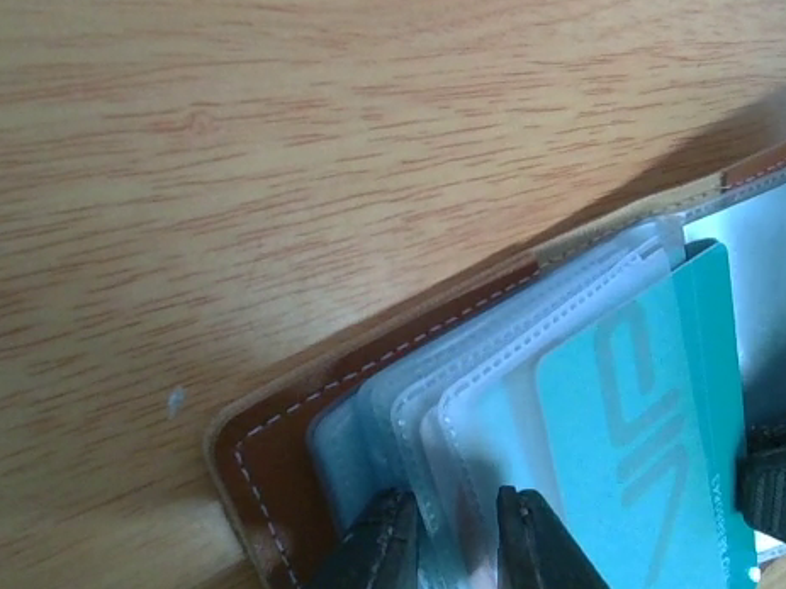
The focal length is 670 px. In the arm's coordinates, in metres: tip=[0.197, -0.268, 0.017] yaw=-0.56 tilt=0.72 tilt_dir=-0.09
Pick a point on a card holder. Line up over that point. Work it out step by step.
Card holder: at (257, 442)
Going straight down, the gripper lands at: (457, 527)
Gap right in the picture ~ -0.025 m
Gap up in the picture ~ 0.016 m
Picture right, in the arm's axes = (cos(yaw), sin(yaw)) = (cos(-0.56), sin(-0.56)) = (0.847, -0.531)
Picture up, in the arm's axes = (-sin(yaw), cos(yaw)) = (0.531, 0.847)
Move = gap right * picture right + gap up * picture up = -0.025 * (0.847, -0.531) + 0.016 * (0.531, 0.847) = (-0.013, 0.027) m
New position = tip + move = (0.197, -0.268) + (-0.013, 0.027) = (0.184, -0.241) m
Distance to move = sqrt((-0.013)**2 + 0.027**2) = 0.030 m
Lined up already (within 0.02 m)? 0.030 >= 0.02, so no
